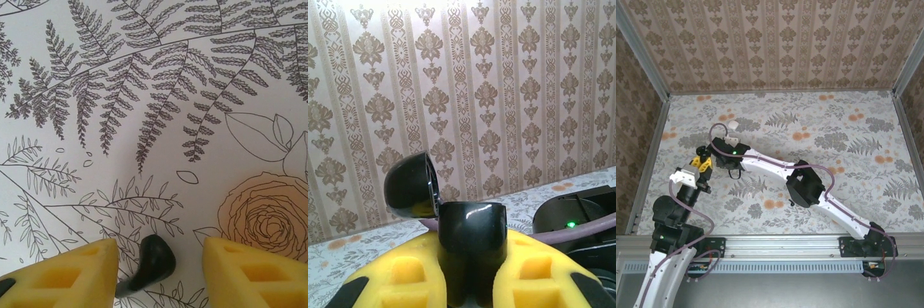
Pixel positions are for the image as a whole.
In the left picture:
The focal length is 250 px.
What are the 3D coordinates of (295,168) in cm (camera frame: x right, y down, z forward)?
(4.9, 0.5, 8.5)

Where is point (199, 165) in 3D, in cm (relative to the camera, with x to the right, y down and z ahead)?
(1.8, 0.4, 9.7)

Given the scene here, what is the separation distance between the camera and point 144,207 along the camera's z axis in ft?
0.342

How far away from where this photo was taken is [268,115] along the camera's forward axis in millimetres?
89

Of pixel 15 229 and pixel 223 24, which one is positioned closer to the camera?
pixel 223 24

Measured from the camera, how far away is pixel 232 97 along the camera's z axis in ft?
0.308

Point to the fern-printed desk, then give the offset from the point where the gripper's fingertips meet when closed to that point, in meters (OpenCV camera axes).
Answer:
[143,97], offset (-0.007, -0.060, 0.014)

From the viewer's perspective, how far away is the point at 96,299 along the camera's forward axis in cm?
6.5

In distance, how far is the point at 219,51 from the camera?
0.316 ft

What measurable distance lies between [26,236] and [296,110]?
0.436 ft

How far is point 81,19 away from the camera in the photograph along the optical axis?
0.120 meters

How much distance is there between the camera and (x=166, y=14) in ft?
0.344

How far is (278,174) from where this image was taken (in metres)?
0.087

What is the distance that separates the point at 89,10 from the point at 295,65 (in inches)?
3.71

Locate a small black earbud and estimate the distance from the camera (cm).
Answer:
(155, 259), 9.3 cm

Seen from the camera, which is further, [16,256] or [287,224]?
[16,256]

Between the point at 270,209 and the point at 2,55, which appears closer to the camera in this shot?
the point at 270,209

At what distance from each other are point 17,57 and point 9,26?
20mm

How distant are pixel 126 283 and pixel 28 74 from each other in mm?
112
